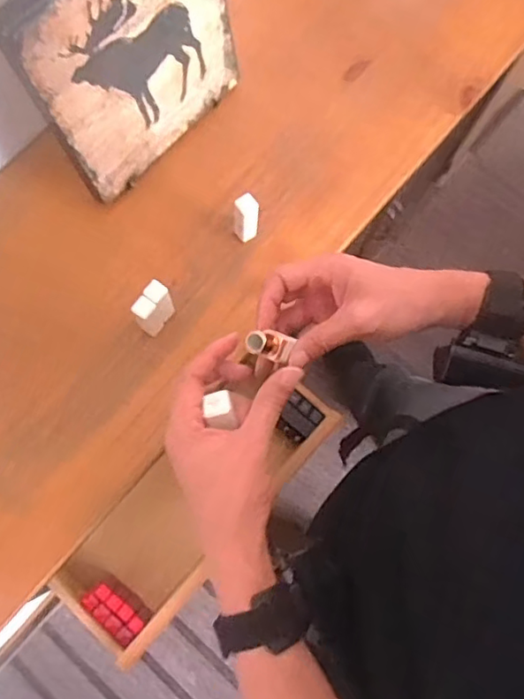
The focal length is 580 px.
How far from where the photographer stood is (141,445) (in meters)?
0.663

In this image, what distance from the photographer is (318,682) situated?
0.390 metres

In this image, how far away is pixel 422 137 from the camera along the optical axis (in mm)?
788

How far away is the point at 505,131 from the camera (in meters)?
1.813

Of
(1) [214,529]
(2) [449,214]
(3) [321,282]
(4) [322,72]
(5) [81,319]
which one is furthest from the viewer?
(2) [449,214]

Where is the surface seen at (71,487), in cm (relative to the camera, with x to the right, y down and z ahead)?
(-21.6, 15.4, 64.0)

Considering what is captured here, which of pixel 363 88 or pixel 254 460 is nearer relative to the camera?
pixel 254 460

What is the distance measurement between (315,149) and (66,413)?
0.469 m

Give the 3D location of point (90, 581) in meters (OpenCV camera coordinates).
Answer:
(-0.272, 0.362, 0.901)

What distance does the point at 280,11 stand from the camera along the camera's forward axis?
77.7 centimetres

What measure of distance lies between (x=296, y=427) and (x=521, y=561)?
49.7 cm

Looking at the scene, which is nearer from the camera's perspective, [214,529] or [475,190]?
[214,529]

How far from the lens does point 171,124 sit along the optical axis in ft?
2.368

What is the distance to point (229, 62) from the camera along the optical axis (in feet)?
2.425

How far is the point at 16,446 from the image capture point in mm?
647

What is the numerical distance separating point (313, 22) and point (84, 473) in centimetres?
66.6

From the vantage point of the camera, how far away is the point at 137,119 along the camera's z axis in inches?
26.10

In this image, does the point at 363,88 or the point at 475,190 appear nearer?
the point at 363,88

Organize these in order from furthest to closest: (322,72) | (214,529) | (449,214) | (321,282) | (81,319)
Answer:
(449,214)
(322,72)
(81,319)
(321,282)
(214,529)

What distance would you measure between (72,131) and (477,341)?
1.490 feet

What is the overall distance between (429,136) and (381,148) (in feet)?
0.224

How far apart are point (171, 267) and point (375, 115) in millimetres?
352

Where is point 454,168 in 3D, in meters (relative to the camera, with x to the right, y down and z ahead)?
(0.565, -0.543, 1.737)
